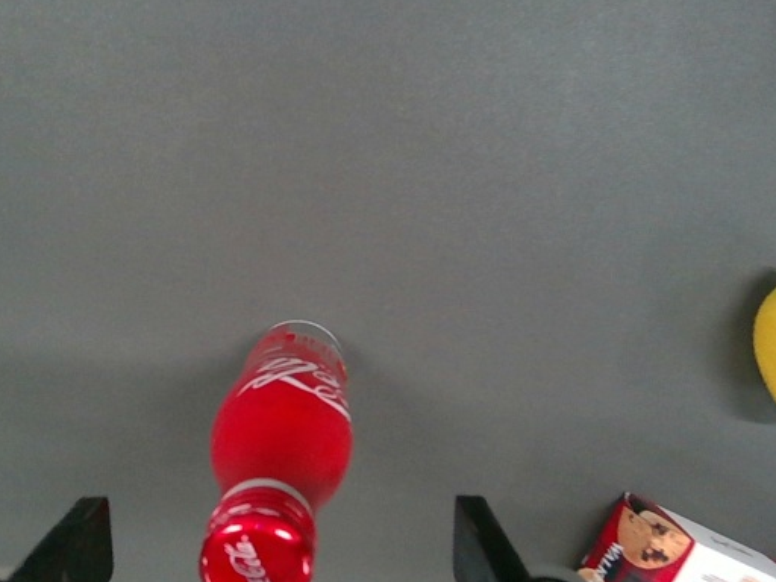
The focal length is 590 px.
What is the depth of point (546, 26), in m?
0.293
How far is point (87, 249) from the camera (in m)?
0.310
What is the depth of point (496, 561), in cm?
10.7
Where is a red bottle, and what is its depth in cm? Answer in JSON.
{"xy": [281, 431], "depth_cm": 19.3}
